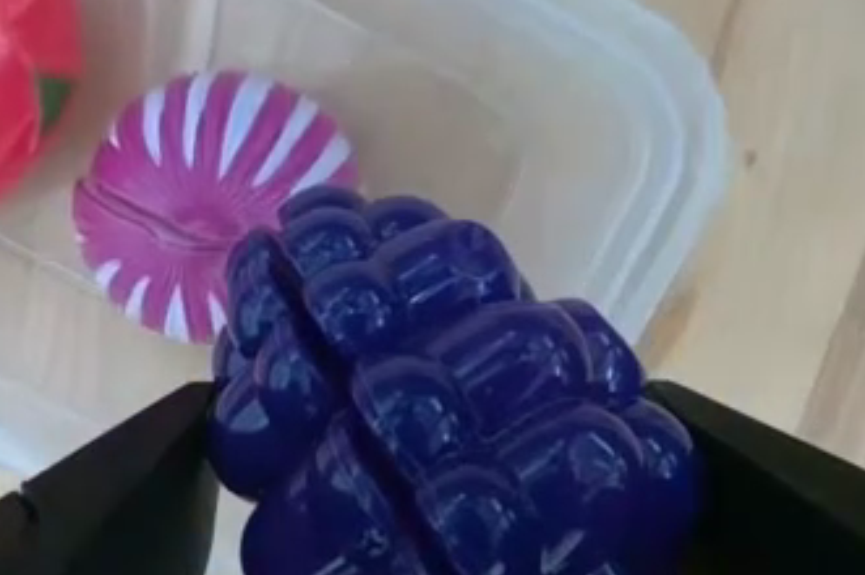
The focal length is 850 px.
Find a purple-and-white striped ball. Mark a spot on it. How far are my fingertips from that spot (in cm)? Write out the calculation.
Where the fingertips would meet: at (438, 428), depth ≈ 11.0 cm
Purple-and-white striped ball: at (223, 142), depth ≈ 15.3 cm
Ahead = object depth - fingertip depth = 15.3 - 11.0 = 4.3 cm
Right of the fingertips ≈ -3.5 cm
Down from the fingertips ≈ -4.4 cm
Straight-line distance = √(ahead² + right² + down²) = √(4.3² + (-3.5)² + (-4.4)²) = 7.1 cm
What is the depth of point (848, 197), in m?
0.190
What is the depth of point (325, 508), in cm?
8.4
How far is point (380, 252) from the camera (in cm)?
9.8
